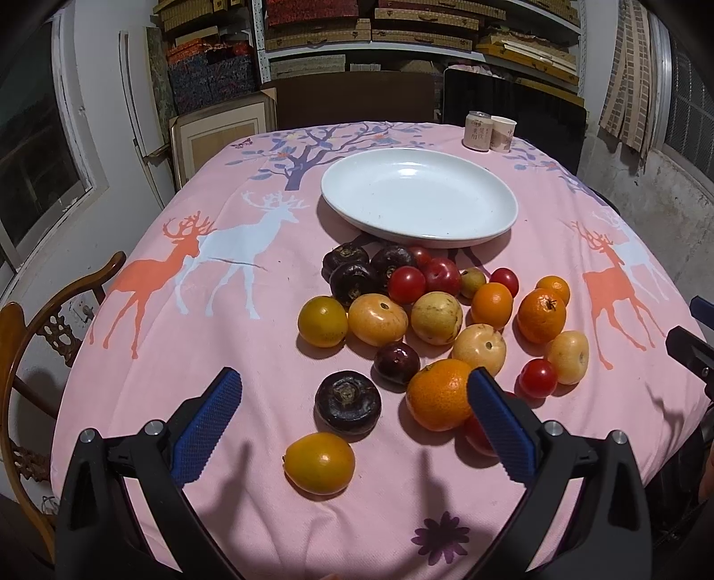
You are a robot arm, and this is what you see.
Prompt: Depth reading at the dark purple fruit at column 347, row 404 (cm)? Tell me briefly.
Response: The depth is 15.7 cm.

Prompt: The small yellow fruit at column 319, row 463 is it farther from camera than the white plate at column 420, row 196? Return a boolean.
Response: false

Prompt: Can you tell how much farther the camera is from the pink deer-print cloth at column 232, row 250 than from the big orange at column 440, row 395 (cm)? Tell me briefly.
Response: 15.1 cm more distance.

